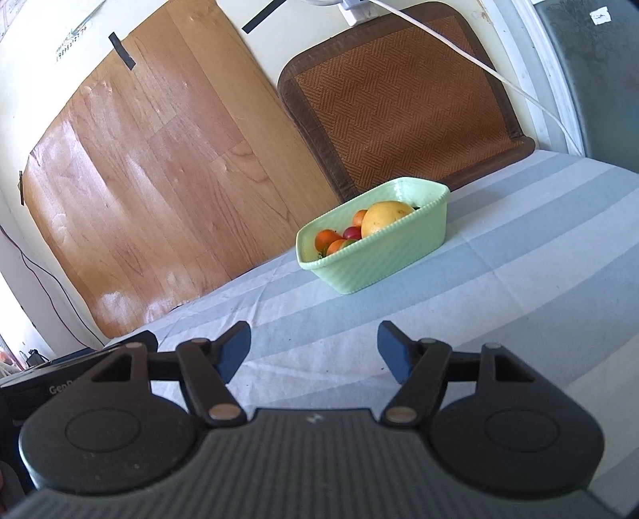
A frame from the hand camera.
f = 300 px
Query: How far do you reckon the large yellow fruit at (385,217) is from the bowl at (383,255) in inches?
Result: 1.4
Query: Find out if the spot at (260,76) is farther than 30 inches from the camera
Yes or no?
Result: no
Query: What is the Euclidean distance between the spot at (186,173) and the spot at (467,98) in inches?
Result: 21.2
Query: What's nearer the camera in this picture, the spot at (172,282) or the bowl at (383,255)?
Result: bowl at (383,255)
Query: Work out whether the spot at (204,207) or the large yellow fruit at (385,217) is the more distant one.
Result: spot at (204,207)
